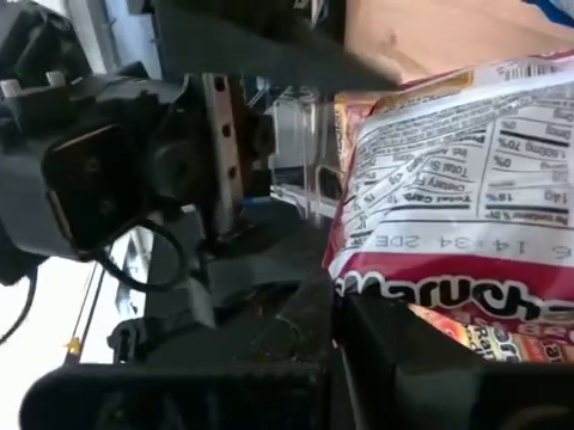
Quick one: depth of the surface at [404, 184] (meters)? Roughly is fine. About 0.10 meters.
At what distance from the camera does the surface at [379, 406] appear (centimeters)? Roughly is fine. About 7 centimeters.
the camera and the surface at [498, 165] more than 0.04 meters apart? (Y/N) Y.
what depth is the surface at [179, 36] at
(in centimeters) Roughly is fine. About 13 centimeters.
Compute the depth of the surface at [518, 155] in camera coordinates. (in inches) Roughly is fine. About 4 inches.
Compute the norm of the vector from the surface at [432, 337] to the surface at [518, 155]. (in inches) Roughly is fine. About 2 inches.
